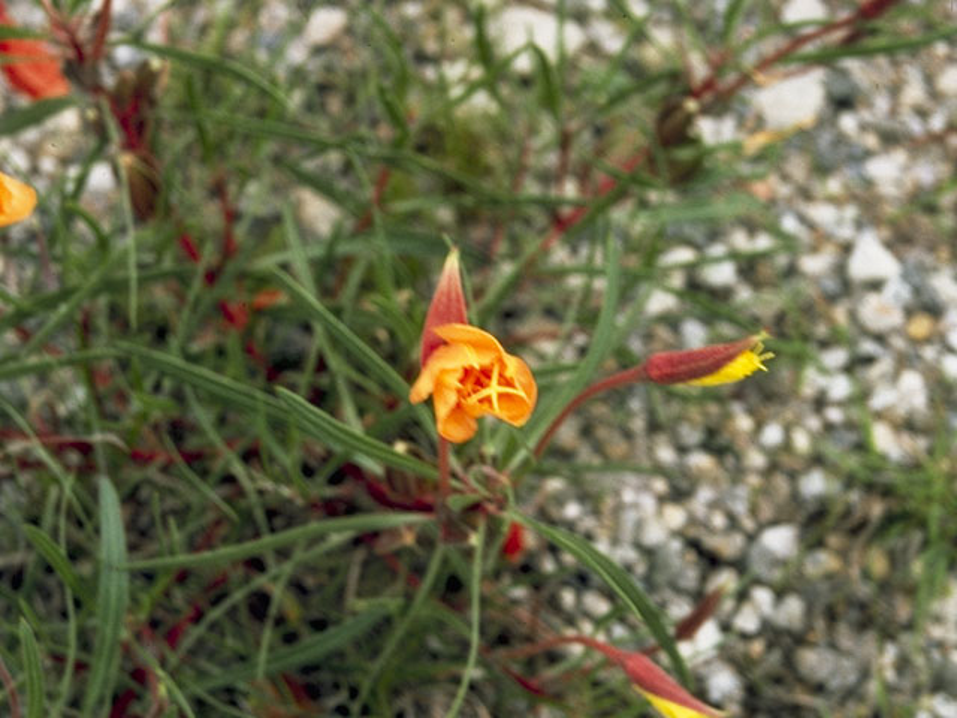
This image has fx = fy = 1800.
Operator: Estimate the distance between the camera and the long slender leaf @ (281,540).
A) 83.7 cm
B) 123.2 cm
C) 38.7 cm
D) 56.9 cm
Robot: C
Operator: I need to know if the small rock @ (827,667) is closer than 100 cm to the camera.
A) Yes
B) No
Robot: A
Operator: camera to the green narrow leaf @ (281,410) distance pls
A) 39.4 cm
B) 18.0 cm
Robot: A
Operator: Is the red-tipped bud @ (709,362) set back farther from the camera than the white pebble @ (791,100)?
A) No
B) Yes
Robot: A
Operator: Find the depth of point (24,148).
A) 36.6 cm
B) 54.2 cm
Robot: B
